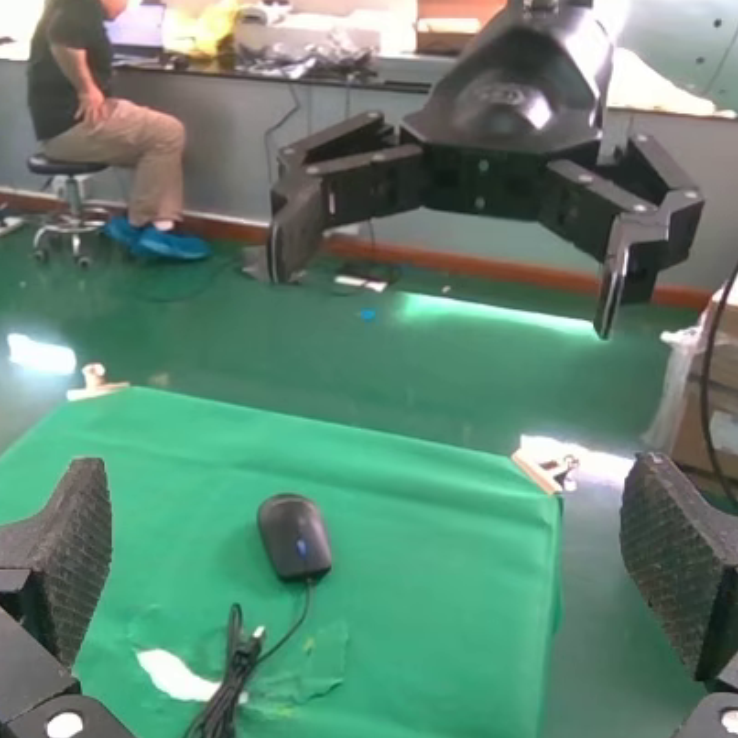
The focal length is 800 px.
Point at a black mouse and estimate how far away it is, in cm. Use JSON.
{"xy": [292, 535], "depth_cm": 73.2}
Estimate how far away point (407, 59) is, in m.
2.68
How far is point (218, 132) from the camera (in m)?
3.20
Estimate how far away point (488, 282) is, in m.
3.26
